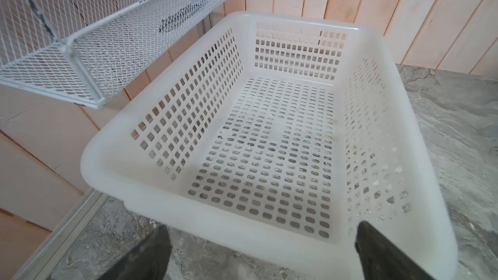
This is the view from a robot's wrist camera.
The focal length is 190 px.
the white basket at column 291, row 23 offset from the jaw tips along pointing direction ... 321 mm
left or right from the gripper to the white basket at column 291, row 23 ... right
